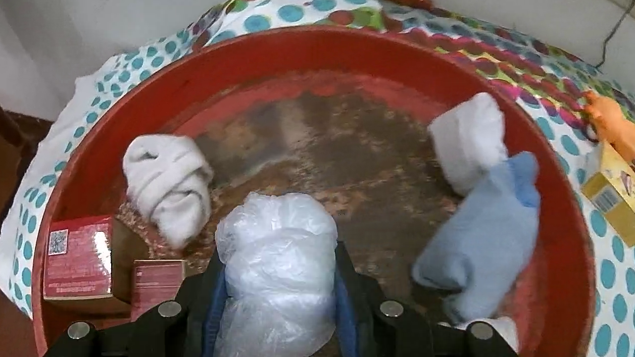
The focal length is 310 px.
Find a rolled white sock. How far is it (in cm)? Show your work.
Location: (168, 182)
Edge pixels: (138, 213), (202, 152)
Size in pixels = √((202 − 138)² + (213 − 152)²) = 88 px
Real size ≈ 5.0 cm
Distance from the camera = focal length × real size / size in pixels = 310 × 5.0 / 88 = 17.6 cm
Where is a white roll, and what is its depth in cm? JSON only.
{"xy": [471, 144], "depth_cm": 14.7}
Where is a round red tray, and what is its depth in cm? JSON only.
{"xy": [383, 43], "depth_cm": 21.6}
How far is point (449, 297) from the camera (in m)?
0.121
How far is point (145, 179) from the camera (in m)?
0.162
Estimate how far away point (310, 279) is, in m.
0.092
